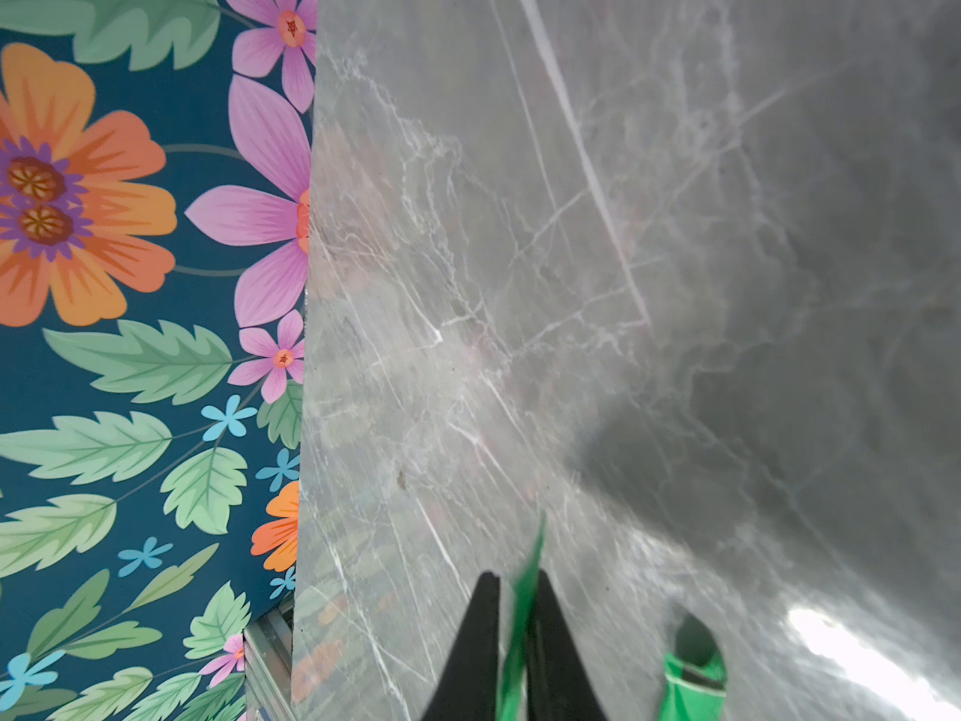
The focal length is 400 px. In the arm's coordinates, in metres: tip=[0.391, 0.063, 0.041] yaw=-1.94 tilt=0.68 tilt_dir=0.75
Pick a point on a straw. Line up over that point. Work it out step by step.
Straw: at (535, 548)
Where the gripper would land: (570, 536)
Gap right in the image ≈ -0.013 m
Gap up in the image ≈ -0.009 m
Image right, in the arm's axes = (cos(yaw), sin(yaw)) = (cos(-1.94), sin(-1.94)) = (-0.361, -0.933)
Image up, in the arm's axes = (-sin(yaw), cos(yaw)) = (0.933, -0.361)
Move = gap right × image right + gap up × image up = -0.013 × (-0.361, -0.933) + (-0.009) × (0.933, -0.361) = (-0.004, 0.015) m
New position = tip + move = (0.391, 0.063) + (-0.004, 0.015) = (0.387, 0.078) m
Length of the move = √((-0.004)² + 0.015²) = 0.016 m
Already lined up (within 0.02 m)? 0.016 < 0.02, so yes
